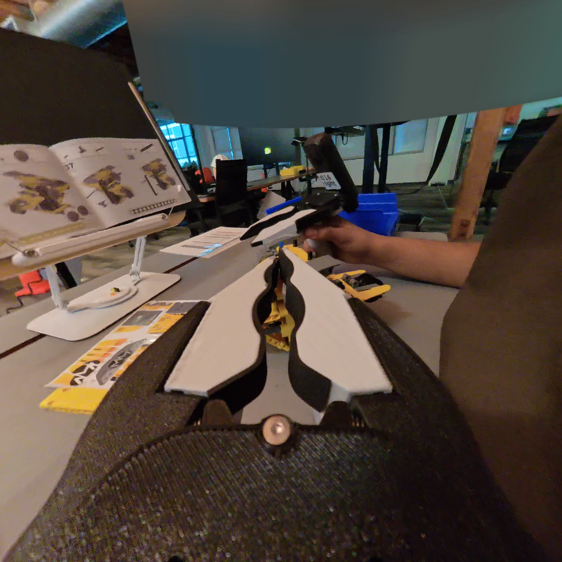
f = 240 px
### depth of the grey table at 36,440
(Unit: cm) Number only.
22.1

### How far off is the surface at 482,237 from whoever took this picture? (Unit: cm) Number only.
256.9

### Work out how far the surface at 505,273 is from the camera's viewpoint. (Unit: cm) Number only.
20.0

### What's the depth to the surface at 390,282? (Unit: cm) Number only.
41.2

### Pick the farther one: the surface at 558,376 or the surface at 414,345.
surface at 414,345

